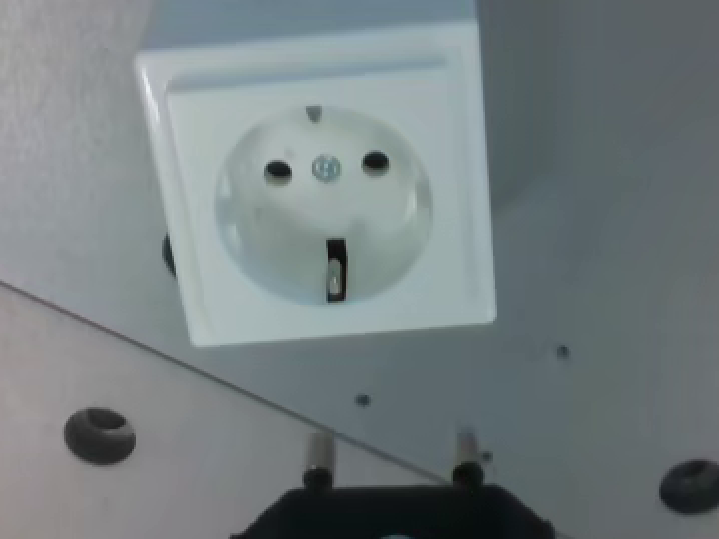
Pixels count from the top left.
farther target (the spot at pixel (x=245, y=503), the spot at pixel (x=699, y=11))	the spot at pixel (x=245, y=503)
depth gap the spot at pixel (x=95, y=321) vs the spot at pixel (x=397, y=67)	8.4 centimeters
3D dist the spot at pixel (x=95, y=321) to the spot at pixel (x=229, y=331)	6.9 centimeters
